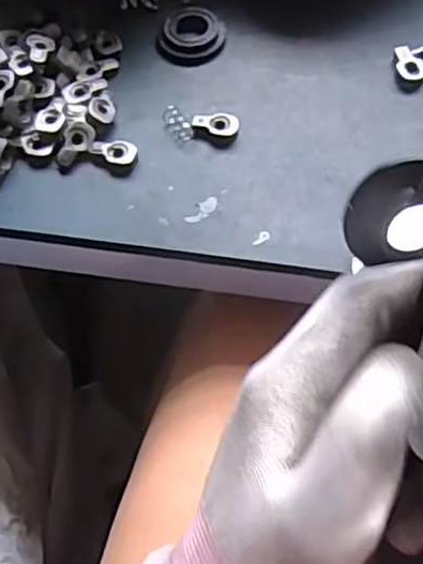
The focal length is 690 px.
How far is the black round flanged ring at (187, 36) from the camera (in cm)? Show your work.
Endpoints: (157, 36), (226, 36)
Real size ≈ 4.7 cm
Apparent size = 226 - 157 = 69 px
Distance = focal length * real size / apparent size = 690 * 4.7 / 69 = 47.0 cm
